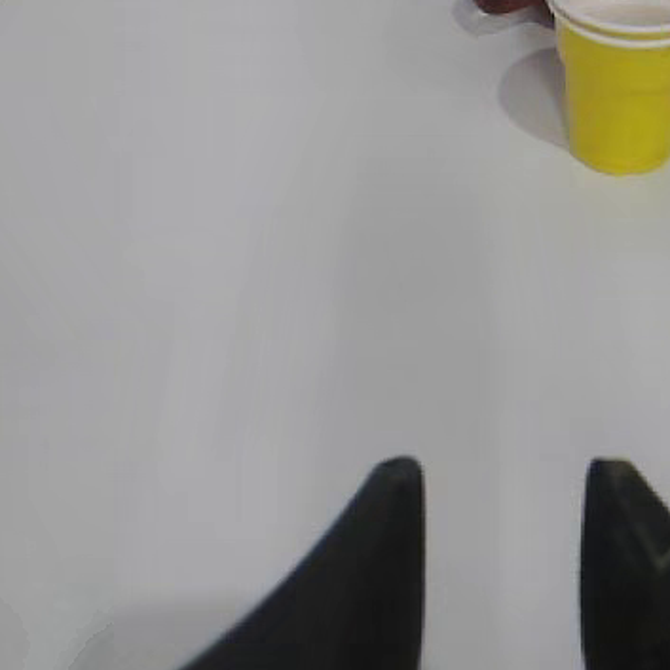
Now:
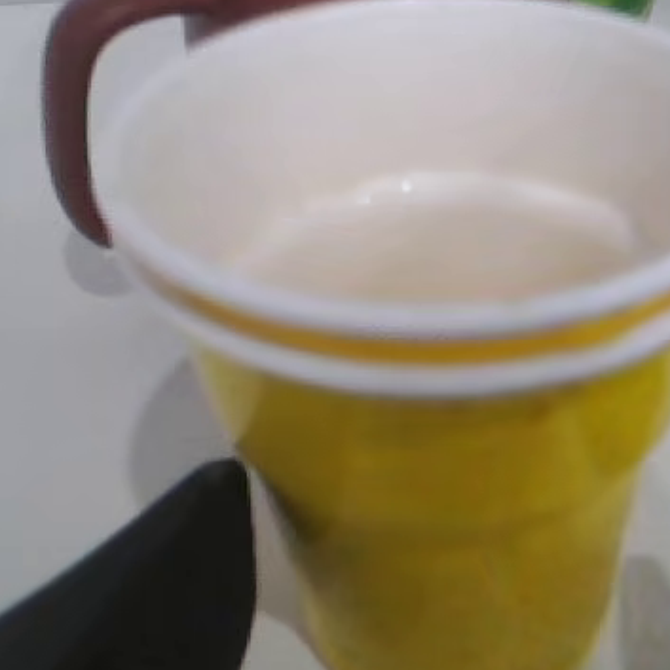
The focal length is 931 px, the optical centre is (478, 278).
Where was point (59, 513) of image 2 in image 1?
[482, 110]
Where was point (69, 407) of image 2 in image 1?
[475, 77]
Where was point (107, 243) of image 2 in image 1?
[487, 13]
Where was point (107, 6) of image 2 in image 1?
out of view
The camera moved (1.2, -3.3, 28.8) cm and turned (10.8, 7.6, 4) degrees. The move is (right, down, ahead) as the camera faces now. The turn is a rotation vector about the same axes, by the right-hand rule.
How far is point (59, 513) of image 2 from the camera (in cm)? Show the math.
Same point in image 1: (482, 110)
Lens distortion: small
Without the rotation = (482, 110) rotated by (-10.8, -7.6, -4) degrees = (353, 291)
Parallax in x = 353 - 59 = 294 px
Pixels from centre = 353 - 478 = -125 px
Depth = (focal length * move right - pixels from centre * move ahead) / parallax = (931 * 1.2 - (-125) * 28.8) / 294 = (1117.2 - (-3600)) / 294 = 4717.2 / 294 = 16.0 cm
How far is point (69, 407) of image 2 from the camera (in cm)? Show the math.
Same point in image 1: (475, 77)
Lens distortion: small
Without the rotation = (475, 77) rotated by (-10.8, -7.6, -4) degrees = (344, 260)
Parallax in x = 344 - 69 = 275 px
Pixels from centre = 344 - 478 = -134 px
Depth = (focal length * move right - pixels from centre * move ahead) / parallax = (931 * 1.2 - (-134) * 28.8) / 275 = (1117.2 - (-3859.2)) / 275 = 4976.4 / 275 = 18.1 cm
